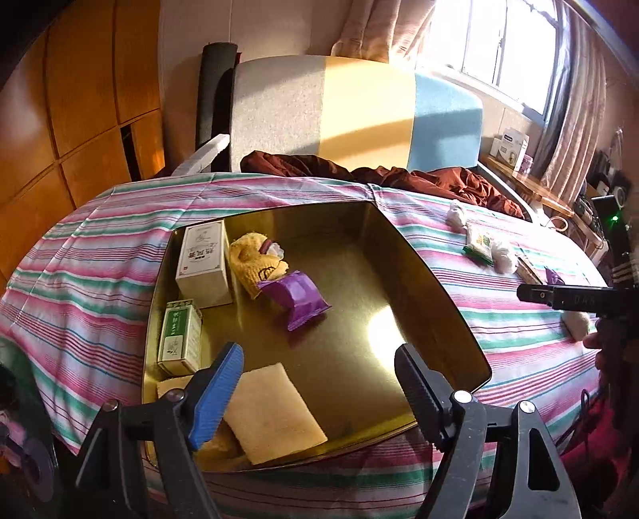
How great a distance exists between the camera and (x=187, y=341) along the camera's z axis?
19.1 cm

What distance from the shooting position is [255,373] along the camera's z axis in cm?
16.4

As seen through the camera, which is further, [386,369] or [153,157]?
[153,157]

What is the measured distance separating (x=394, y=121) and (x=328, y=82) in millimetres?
314

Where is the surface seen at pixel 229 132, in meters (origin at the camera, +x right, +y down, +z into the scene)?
(-0.370, -0.619, 0.852)

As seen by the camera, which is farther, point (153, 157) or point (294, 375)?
point (153, 157)

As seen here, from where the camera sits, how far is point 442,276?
1.034ft

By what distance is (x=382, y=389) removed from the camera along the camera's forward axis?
0.207 metres

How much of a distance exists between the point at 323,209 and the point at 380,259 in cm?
10.3

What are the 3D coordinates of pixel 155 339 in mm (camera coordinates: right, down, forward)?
(-147, 54, 184)

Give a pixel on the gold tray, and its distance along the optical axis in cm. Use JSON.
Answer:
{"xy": [439, 296], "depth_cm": 22.7}

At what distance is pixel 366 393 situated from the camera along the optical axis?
0.204 metres

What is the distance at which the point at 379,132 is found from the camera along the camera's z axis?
0.849 meters

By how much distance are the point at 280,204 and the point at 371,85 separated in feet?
2.573

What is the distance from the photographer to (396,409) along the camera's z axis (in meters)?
0.193

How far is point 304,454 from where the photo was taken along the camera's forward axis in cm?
16.1

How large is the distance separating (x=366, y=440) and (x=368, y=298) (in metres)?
0.159

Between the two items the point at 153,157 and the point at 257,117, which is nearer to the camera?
the point at 257,117
